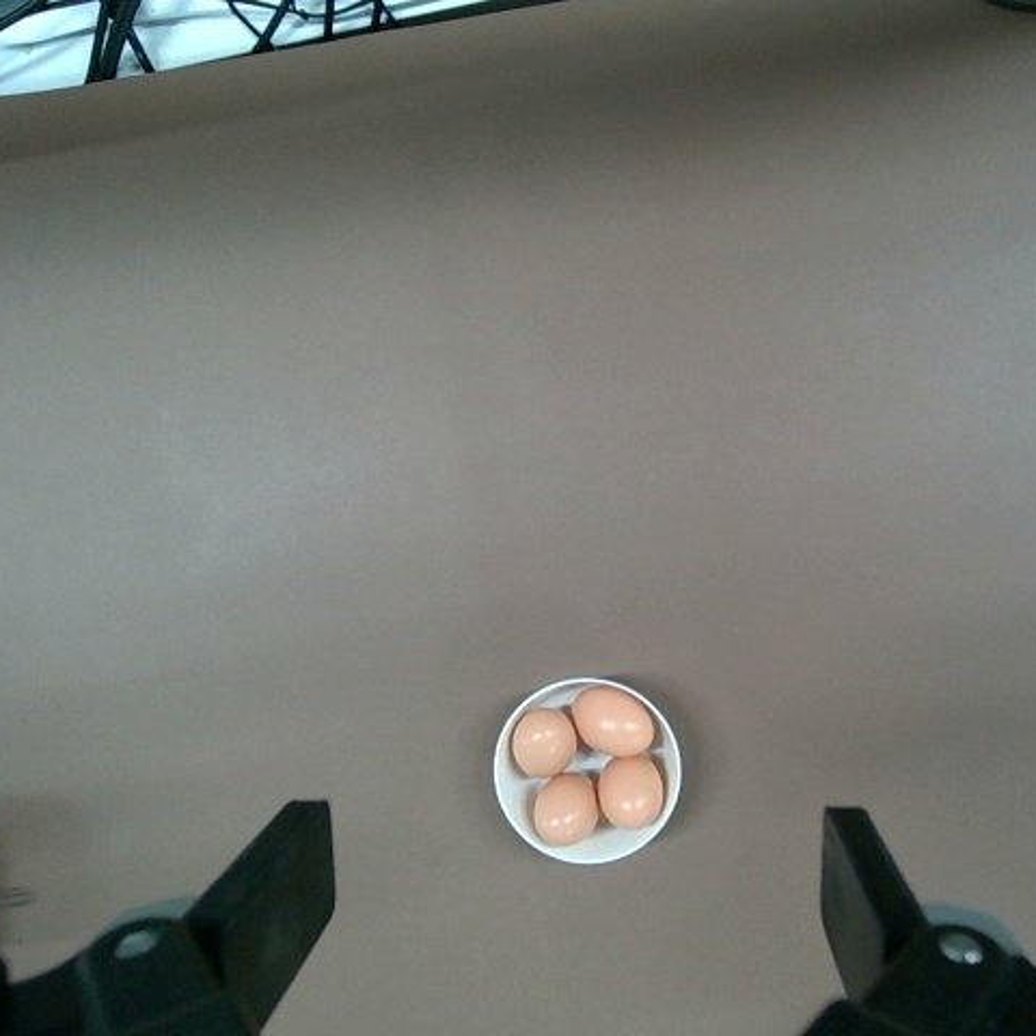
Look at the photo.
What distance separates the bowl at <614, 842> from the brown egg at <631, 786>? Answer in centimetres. 4.0 cm
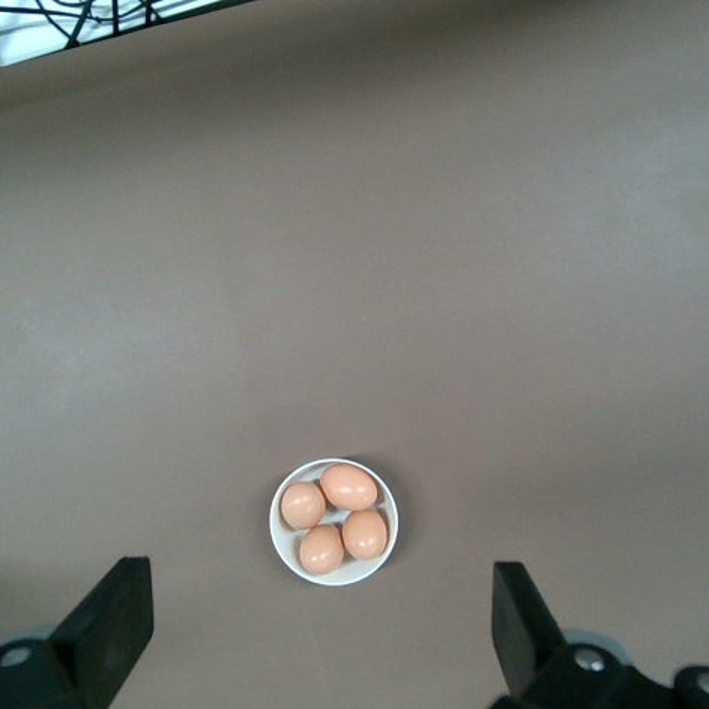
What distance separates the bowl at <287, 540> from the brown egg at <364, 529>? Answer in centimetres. 7.6 cm
